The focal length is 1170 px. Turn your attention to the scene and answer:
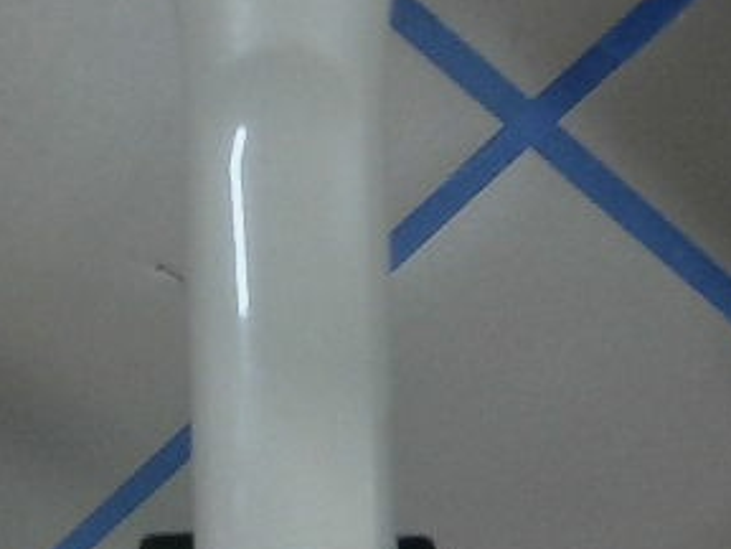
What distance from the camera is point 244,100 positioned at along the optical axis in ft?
0.416

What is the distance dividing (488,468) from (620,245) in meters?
0.087

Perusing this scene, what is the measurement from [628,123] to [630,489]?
0.130 meters

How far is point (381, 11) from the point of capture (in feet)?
0.434

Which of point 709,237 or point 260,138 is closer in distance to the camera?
point 260,138

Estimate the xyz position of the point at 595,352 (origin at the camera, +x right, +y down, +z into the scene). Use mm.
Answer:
(68, 23, 367)

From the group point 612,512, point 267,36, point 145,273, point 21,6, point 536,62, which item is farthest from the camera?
point 612,512

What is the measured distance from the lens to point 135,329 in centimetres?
34.9

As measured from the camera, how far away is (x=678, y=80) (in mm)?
321

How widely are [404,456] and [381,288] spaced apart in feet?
0.831

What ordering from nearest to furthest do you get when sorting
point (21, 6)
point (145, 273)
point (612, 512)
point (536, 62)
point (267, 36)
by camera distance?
point (267, 36) < point (21, 6) < point (536, 62) < point (145, 273) < point (612, 512)

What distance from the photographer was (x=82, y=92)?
0.307 metres

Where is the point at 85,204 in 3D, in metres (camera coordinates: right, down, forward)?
(-0.079, -0.019, 0.325)

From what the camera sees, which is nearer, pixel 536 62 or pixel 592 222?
pixel 536 62

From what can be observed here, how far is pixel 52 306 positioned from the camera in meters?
0.342

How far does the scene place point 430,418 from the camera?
375mm

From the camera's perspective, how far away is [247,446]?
0.434ft

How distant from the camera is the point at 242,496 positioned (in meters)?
0.133

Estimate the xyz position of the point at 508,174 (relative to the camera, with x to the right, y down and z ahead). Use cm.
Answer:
(3.9, -2.8, 33.2)

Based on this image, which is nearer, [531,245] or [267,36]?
[267,36]

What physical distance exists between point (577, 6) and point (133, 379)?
6.67 inches

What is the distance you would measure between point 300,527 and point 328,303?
0.025 metres

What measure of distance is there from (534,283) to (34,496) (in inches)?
6.84
